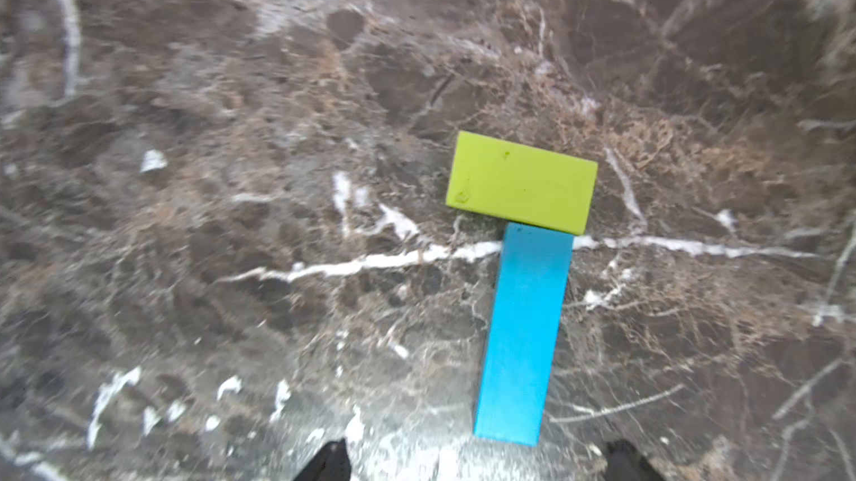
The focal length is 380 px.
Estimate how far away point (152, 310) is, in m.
0.173
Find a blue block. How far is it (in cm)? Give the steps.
Location: (536, 257)
Opposite edges: (503, 441), (541, 228)
Span in the image = √((541 − 503)² + (441 − 228)²) = 216 px
True span ≈ 8.8 cm
Distance = focal length × true span / span in the image = 380 × 8.8 / 216 = 15.5 cm
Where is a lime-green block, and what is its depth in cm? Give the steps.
Location: (509, 181)
Opposite edges: (452, 167), (590, 199)
Span in the image = √((590 − 452)² + (199 − 167)²) = 142 px
True span ≈ 5.9 cm
Distance = focal length × true span / span in the image = 380 × 5.9 / 142 = 15.8 cm
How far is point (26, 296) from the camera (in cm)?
17.1
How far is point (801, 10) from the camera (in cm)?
17.1
